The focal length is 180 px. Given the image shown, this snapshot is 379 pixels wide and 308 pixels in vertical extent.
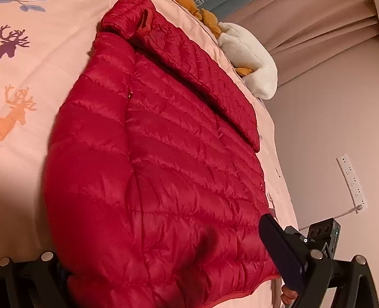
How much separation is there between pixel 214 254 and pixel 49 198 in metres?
0.124

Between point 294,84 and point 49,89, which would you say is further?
point 294,84

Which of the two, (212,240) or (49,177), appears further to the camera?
(212,240)

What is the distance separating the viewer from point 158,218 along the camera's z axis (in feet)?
0.352

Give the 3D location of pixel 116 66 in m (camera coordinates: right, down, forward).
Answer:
(-0.074, -0.092, 0.165)

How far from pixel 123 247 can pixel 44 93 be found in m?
0.127

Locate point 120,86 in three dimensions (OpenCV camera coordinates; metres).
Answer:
(-0.063, -0.064, 0.155)

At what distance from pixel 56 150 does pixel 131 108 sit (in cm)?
8.1

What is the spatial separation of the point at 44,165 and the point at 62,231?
47 mm

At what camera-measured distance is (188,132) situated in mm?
207

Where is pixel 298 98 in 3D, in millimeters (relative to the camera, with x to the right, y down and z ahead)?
(970, -508, 1388)

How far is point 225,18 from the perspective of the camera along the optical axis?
113.2cm

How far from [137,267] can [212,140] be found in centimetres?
19.1

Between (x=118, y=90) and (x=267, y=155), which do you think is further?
(x=267, y=155)

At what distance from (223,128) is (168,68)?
5.49 inches

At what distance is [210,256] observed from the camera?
12.9 cm

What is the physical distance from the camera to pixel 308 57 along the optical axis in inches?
50.71

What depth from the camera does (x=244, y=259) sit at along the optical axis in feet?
0.531

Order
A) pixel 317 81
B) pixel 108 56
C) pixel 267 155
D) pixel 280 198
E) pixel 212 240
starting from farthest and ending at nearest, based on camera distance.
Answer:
pixel 317 81
pixel 267 155
pixel 280 198
pixel 108 56
pixel 212 240

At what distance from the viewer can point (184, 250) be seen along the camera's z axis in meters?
0.115

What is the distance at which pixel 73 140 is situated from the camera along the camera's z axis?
0.095m

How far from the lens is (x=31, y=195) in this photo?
0.075 meters

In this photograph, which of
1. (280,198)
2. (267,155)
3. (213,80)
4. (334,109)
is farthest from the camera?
(334,109)
